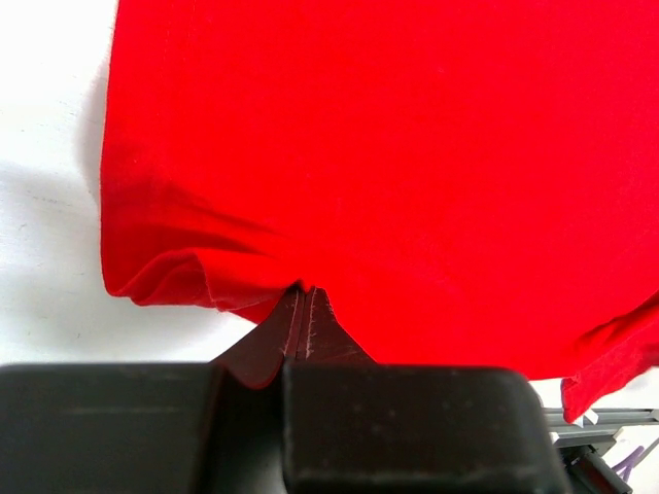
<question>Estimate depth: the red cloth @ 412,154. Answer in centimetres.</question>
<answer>17.5 centimetres or so.</answer>
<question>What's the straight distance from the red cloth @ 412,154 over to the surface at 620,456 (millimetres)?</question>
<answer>Close to 758 millimetres.</answer>
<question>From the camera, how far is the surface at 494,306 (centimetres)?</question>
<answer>It's 26.2 centimetres away.</answer>
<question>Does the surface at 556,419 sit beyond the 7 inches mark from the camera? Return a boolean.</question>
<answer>true</answer>
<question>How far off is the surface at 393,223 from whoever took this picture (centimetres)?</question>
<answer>Approximately 19.1 centimetres.</answer>
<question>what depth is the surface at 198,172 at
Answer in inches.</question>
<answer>5.5 inches or so.</answer>
